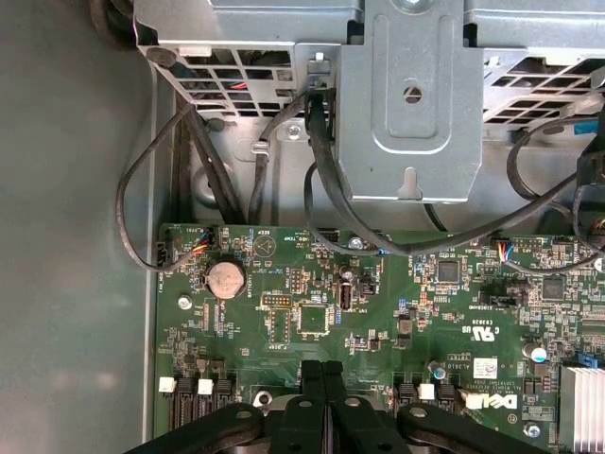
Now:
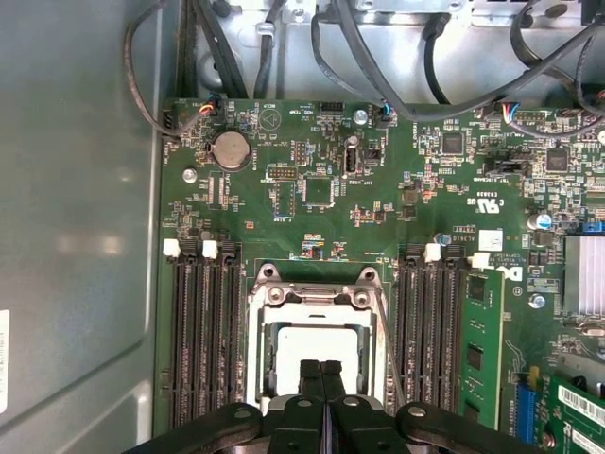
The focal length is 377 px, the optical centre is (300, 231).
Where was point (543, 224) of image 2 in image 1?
[537, 358]
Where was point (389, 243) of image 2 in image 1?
[384, 371]
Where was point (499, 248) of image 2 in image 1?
[494, 376]
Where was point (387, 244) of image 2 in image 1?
[381, 372]
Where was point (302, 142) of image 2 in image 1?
[297, 269]
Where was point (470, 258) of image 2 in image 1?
[464, 395]
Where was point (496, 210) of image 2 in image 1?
[491, 338]
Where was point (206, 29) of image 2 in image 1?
[200, 149]
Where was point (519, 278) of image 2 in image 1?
[514, 406]
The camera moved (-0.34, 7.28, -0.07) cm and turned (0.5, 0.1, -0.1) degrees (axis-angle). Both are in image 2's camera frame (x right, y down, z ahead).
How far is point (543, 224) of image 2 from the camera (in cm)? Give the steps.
In image 1: (537, 358)
Lens distortion: small
Corrected for the turn = (537, 358) rotated by (-0.5, -0.1, 0.1) degrees = (537, 362)
Disparity in y = 362 - 224 = 138 px
Pixels from centre = 362 - 231 = 131 px
Depth = (focal length * move down - pixels from centre * move ahead) / disparity = (377 * 7.28 - 131 * (-0.07)) / 138 = (2744.56 - (-9.17)) / 138 = 2753.73 / 138 = 20.0 cm
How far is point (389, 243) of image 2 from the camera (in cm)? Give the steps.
In image 1: (384, 371)
Lens distortion: small
Corrected for the turn = (384, 371) rotated by (-0.5, -0.1, 0.1) degrees = (383, 375)
Disparity in y = 375 - 243 = 132 px
Pixels from centre = 375 - 231 = 144 px
Depth = (focal length * move down - pixels from centre * move ahead) / disparity = (377 * 7.28 - 144 * (-0.07)) / 132 = (2744.56 - (-10.08)) / 132 = 2754.64 / 132 = 20.9 cm
